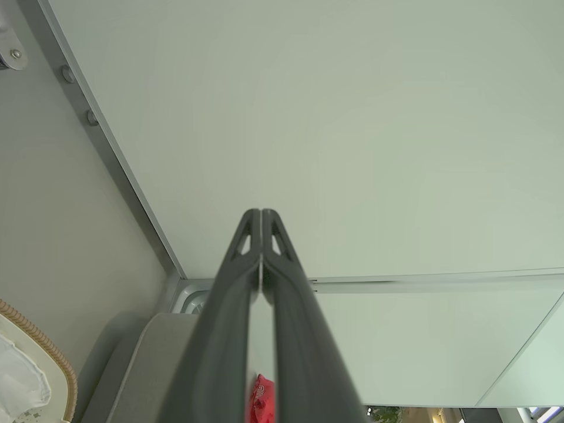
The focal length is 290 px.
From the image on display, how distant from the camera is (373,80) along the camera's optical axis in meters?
0.51

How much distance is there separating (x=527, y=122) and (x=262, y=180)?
0.52 m

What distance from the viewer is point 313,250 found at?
0.82m

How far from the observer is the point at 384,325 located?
102.7cm

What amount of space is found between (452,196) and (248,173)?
45.9 centimetres

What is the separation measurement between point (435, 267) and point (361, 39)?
25.07 inches

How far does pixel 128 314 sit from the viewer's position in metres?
0.74

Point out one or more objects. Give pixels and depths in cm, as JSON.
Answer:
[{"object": "wall panel", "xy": [346, 117], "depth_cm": 56.2}]

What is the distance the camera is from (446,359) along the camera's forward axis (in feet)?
3.78

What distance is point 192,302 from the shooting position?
3.128 ft

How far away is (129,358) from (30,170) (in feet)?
1.41

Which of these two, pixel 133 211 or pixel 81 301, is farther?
pixel 133 211

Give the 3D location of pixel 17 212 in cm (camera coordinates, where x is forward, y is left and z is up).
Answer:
(44.9, 46.6, -0.4)

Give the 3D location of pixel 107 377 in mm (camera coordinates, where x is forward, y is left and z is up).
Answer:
(565, 364, -350)

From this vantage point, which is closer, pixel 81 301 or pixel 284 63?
pixel 284 63

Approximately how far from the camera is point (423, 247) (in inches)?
30.90

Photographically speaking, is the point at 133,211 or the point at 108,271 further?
the point at 133,211

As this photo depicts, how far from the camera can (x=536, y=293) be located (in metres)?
0.88
